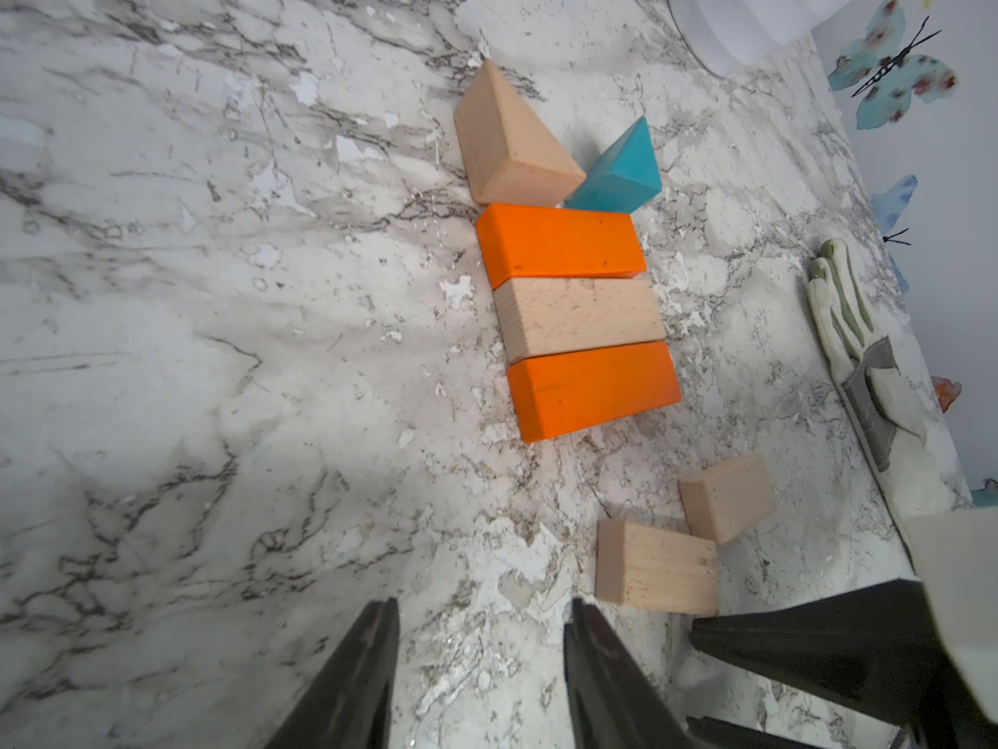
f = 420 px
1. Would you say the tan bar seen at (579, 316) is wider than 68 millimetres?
no
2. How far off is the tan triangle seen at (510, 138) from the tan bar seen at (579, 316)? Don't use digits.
sixty-nine millimetres
